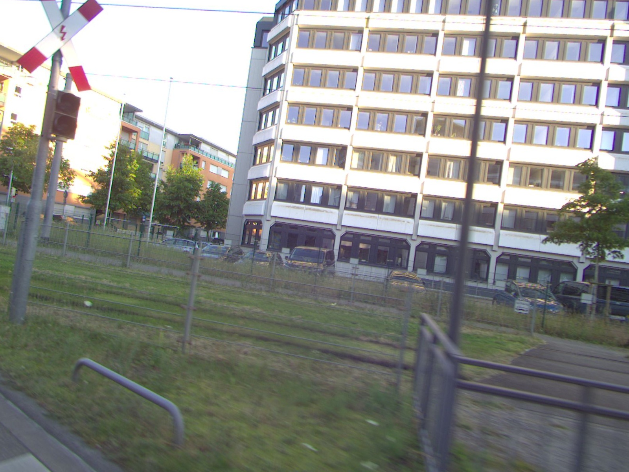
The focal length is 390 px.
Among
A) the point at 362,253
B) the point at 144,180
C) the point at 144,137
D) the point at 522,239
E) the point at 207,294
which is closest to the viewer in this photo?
the point at 207,294

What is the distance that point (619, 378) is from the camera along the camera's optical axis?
278 inches

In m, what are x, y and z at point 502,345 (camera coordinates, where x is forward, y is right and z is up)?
(8.68, 4.22, -2.37)

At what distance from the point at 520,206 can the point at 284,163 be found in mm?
18782

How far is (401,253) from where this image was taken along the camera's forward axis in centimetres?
3489

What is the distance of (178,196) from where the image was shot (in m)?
34.1

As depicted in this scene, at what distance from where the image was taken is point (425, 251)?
30450mm

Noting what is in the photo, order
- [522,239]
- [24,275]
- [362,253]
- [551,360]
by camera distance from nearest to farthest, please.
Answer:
[24,275] < [551,360] < [522,239] < [362,253]

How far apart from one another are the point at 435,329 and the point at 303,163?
24800 millimetres

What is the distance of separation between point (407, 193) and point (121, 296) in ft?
85.4

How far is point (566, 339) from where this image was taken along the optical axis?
11968mm

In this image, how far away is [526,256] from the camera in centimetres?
2911

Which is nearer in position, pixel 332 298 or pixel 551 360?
pixel 551 360

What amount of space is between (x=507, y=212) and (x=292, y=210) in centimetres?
1674

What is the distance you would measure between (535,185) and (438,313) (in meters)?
23.2

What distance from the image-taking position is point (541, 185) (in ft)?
95.9

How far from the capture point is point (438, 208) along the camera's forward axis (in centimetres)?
3048

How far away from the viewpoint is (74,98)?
498 cm

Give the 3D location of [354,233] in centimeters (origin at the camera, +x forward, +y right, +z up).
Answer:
(3152, 328, 16)

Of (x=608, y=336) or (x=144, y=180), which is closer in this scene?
(x=608, y=336)

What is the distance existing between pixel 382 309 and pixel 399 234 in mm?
19622

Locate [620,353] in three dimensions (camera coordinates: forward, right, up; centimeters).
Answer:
(1040, 826, -305)

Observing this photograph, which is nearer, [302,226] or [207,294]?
[207,294]
